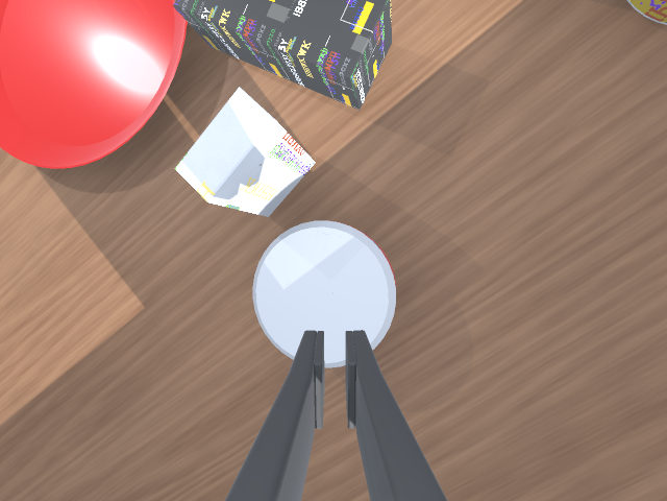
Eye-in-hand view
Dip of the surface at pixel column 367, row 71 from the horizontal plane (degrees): 90°
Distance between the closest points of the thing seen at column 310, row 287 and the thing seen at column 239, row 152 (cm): 2.4 centimetres
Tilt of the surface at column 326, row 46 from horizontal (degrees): 0°
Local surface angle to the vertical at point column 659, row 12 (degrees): 0°
